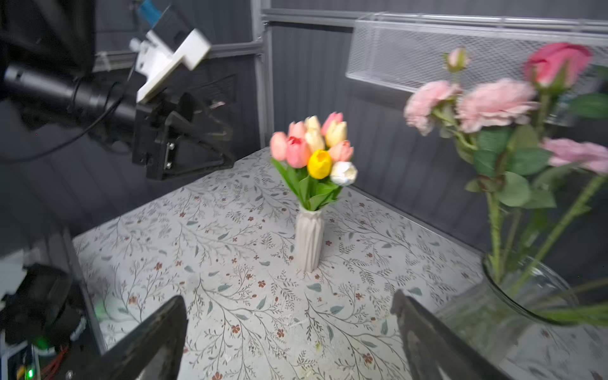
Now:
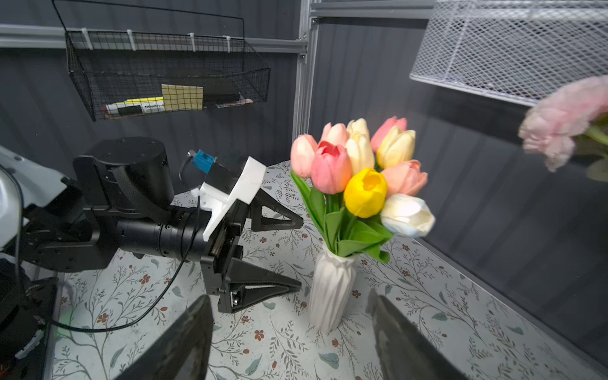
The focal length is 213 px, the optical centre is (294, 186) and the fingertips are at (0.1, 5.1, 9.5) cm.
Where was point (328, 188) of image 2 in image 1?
[298, 165]
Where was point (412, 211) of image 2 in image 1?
[344, 169]
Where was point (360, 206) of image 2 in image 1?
[317, 172]
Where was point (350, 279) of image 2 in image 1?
[321, 226]
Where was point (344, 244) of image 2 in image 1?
[312, 200]
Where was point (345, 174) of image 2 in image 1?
[306, 154]
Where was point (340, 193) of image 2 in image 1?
[305, 166]
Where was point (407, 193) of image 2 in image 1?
[343, 160]
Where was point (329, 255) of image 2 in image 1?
[304, 211]
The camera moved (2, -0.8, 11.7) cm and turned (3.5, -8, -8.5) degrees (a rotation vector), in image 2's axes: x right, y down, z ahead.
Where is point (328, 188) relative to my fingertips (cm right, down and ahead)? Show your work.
Match in image 1: (298, 165)
Lens distortion: small
Without the rotation = (298, 165) rotated by (-3.5, 8, 8.5) degrees = (330, 181)
Disparity in y = 181 - 188 = -7 px, too small to triangulate
Estimated depth ≈ 18.8 cm
Right of the camera = (x - centre x) · depth / focal length = (328 - 294) · 18.8 / 213 = 3.0 cm
Down from the camera = (y - centre y) · depth / focal length = (188 - 186) · 18.8 / 213 = 0.2 cm
Offset = (right, down, depth) - fingertips = (3.0, 0.2, 18.8) - (0.1, 5.1, 9.5) = (2.9, -4.9, 9.3) cm
Between the fingers? no
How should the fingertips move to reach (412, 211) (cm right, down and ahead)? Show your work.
Match in image 1: (344, 169)
Lens distortion: small
Without the rotation = (344, 169) rotated by (-3.5, 8, 8.5) degrees = (378, 192)
Disparity in x = 378 - 412 = -34 px
Pixels from centre = 378 - 294 = 84 px
Depth = (focal length · move right - pixels from centre · move ahead) / disparity = (213 · 2 - 84 · 11.7) / (-34) = (426 - 982.8) / (-34) = -556.8 / (-34) = 16.4 cm
Right of the camera = (x - centre x) · depth / focal length = (412 - 294) · 16.4 / 213 = 9.1 cm
Down from the camera = (y - centre y) · depth / focal length = (211 - 186) · 16.4 / 213 = 1.9 cm
Offset = (right, down, depth) - fingertips = (9.1, 1.9, 16.4) - (0.1, 5.1, 9.5) = (9.0, -3.2, 6.9) cm
Between the fingers? no
